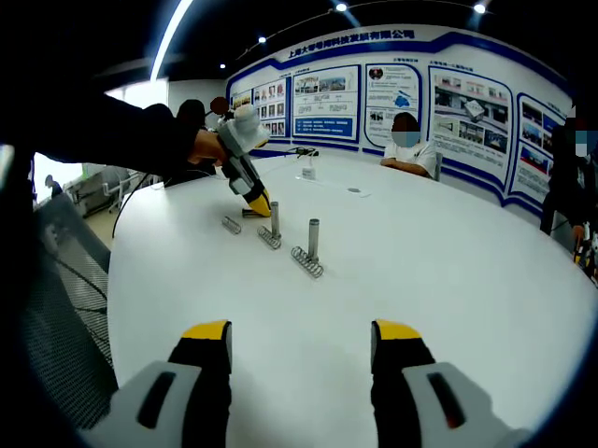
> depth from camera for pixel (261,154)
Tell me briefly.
It's roughly 3.57 m from the lens.
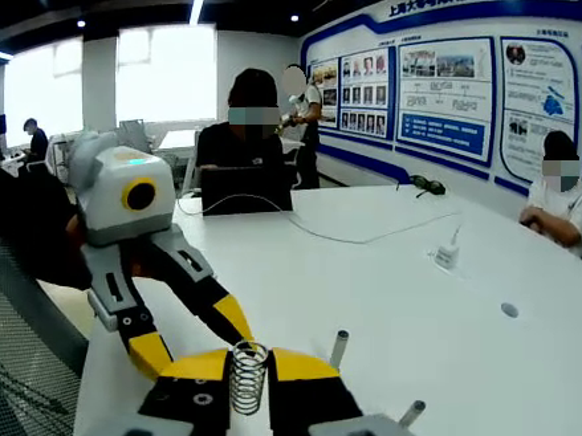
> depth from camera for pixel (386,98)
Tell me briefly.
It's roughly 2.78 m from the lens.
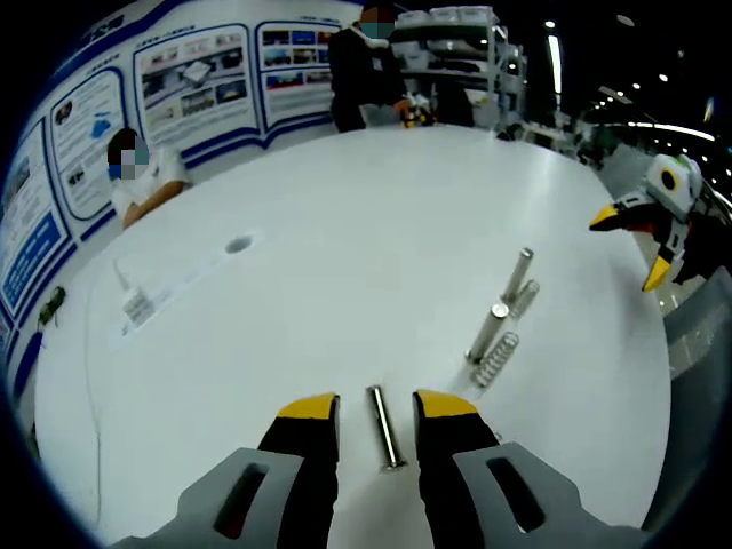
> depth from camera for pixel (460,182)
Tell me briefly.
It's roughly 0.44 m from the lens.
